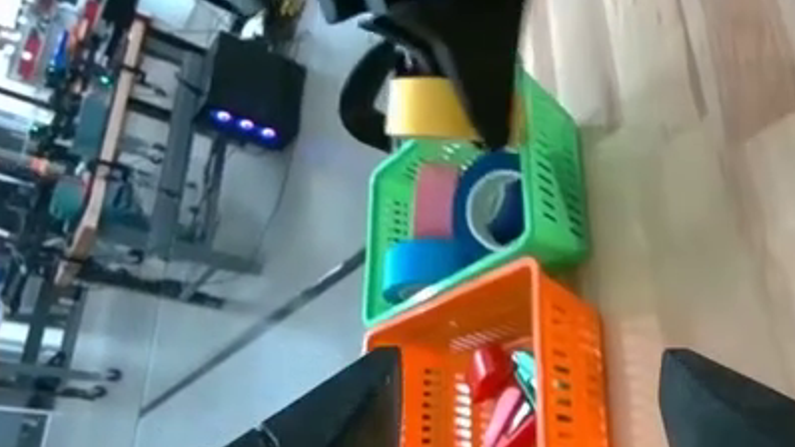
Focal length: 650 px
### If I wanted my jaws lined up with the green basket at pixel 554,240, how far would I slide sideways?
Something like 2.0 cm right.

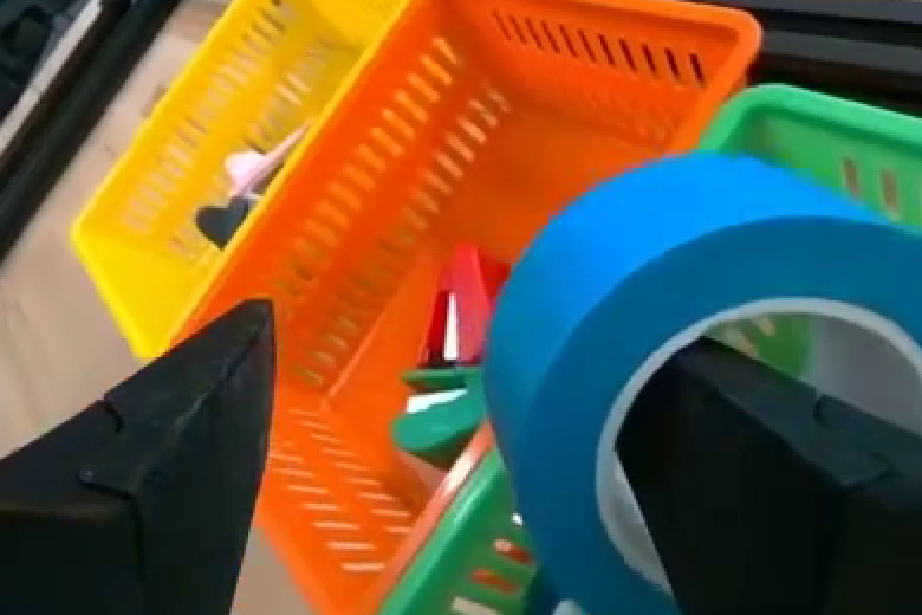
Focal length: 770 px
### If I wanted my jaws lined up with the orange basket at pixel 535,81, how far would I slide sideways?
Something like 4.0 cm right.

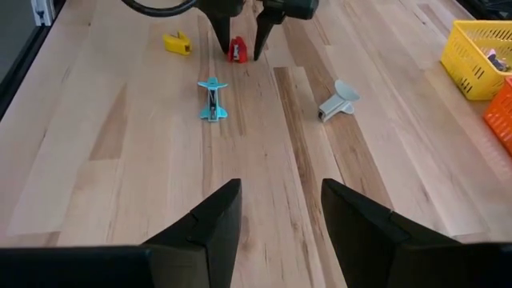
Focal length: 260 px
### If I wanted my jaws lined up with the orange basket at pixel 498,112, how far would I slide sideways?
Something like 27.6 cm right.

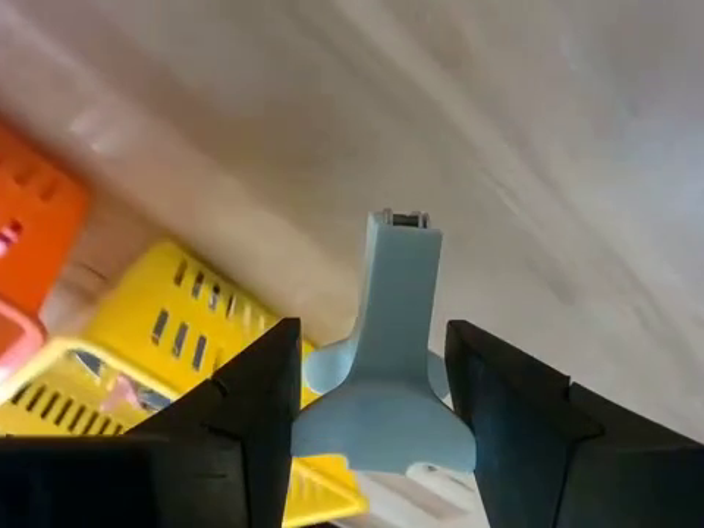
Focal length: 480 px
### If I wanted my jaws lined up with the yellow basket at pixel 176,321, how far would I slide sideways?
Something like 5.8 cm left.

